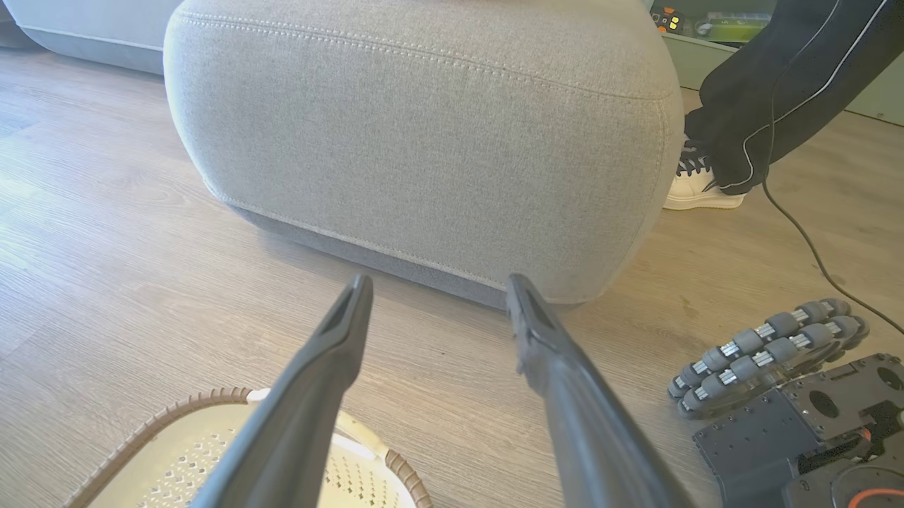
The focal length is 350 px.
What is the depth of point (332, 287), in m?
0.52
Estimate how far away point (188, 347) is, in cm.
43.3
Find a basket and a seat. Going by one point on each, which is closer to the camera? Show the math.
Basket: pixel (183, 405), depth ~ 24.5 cm
Seat: pixel (424, 140), depth ~ 31.0 cm
Comparison: 24.5 < 31.0
Closer to the camera: basket
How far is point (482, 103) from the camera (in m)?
0.28
